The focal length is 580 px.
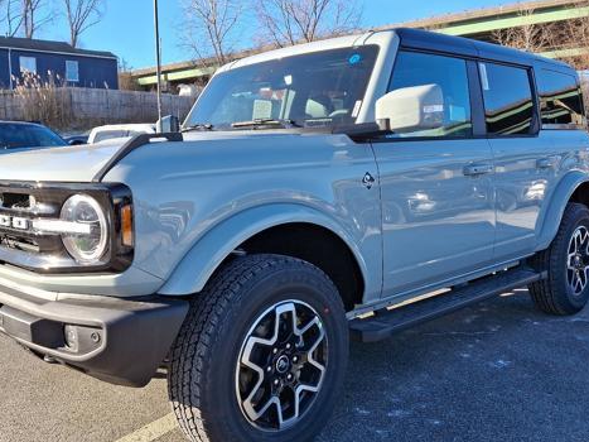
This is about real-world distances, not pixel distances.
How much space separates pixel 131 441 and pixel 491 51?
11.2 ft

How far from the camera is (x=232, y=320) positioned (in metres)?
2.29

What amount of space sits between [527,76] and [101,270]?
368 centimetres

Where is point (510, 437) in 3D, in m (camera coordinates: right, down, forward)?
(1.03, 1.04, 2.80)

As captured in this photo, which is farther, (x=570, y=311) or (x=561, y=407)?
(x=570, y=311)

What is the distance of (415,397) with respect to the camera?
3.25 m

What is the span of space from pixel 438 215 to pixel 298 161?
1.08 meters

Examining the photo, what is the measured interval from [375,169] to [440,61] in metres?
1.11

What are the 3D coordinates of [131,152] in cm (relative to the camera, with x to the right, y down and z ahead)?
(-64, -27, 227)

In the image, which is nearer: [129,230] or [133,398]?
[129,230]

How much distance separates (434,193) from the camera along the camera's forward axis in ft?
10.9

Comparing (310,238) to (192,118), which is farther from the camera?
(192,118)

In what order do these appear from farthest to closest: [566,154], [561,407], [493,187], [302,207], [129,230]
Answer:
1. [566,154]
2. [493,187]
3. [561,407]
4. [302,207]
5. [129,230]

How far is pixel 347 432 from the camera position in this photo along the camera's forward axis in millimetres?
2845

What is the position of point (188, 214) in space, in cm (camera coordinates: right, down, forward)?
(-42, -3, 228)

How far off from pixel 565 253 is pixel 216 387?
3396mm

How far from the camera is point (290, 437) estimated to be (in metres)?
2.55

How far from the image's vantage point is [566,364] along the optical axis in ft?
12.3

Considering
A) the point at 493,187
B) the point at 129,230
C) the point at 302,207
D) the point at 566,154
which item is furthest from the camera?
the point at 566,154

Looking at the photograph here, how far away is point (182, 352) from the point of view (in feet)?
7.49

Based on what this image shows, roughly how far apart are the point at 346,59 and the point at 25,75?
21.6 meters

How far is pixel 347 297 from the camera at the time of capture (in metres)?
3.13

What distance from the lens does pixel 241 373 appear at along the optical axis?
96.6 inches
